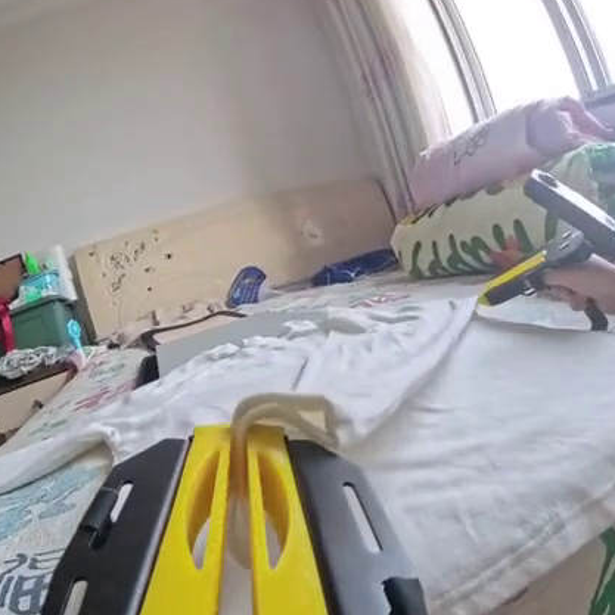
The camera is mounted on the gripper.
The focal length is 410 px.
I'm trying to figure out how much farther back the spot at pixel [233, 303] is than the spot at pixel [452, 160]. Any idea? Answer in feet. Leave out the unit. 3.4
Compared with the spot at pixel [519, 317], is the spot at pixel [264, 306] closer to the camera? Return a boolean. false
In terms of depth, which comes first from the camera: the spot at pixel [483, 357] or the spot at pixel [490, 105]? spot at pixel [483, 357]
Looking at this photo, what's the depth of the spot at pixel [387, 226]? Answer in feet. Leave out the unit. 11.5
